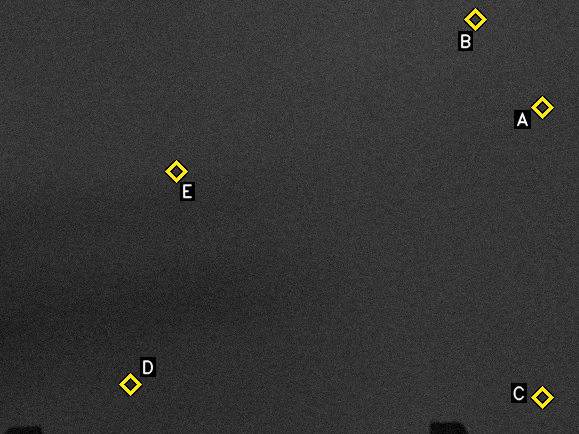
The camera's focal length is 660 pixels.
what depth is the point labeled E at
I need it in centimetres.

60 centimetres

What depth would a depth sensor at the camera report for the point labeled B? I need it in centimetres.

57 centimetres

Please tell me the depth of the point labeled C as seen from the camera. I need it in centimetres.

63 centimetres

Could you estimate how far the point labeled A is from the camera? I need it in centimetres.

58 centimetres

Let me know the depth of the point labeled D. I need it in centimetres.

64 centimetres

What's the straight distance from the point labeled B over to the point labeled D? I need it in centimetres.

47 centimetres

